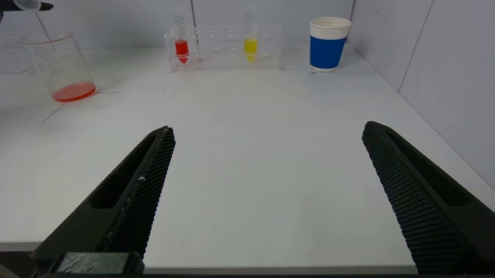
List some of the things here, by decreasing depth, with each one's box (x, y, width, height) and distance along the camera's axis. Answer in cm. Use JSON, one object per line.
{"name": "tube with yellow liquid", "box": [244, 8, 13, 55], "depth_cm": 65.5}
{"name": "clear test tube rack", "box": [165, 24, 117, 48], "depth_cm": 57.3}
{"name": "tube with red liquid", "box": [174, 14, 15, 50], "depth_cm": 52.2}
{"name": "blue paper cup", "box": [310, 17, 41, 55], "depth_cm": 46.4}
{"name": "clear plastic cup", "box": [20, 32, 77, 70], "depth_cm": 40.3}

